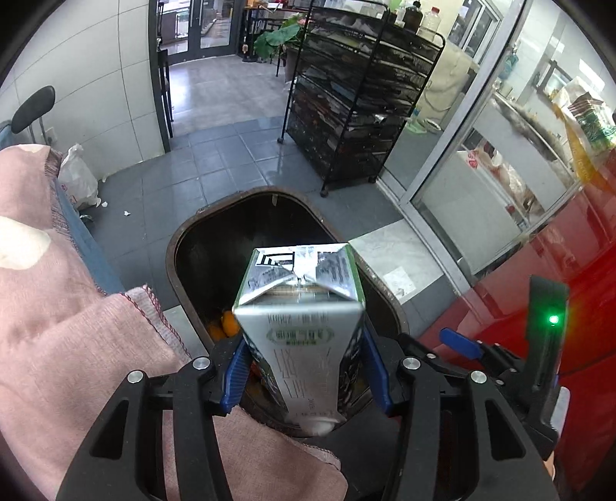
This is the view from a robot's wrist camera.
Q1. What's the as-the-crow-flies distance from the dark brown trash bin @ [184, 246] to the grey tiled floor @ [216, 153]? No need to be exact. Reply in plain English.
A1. Between the dark brown trash bin @ [184, 246] and the grey tiled floor @ [216, 153], the distance is 1051 millimeters.

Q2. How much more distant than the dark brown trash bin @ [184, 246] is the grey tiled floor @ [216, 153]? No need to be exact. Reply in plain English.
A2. Behind the dark brown trash bin @ [184, 246], at a greater camera distance, sits the grey tiled floor @ [216, 153], by 833 millimeters.

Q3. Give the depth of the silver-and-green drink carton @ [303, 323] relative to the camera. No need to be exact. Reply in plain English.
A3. The camera depth at the silver-and-green drink carton @ [303, 323] is 84 millimeters.

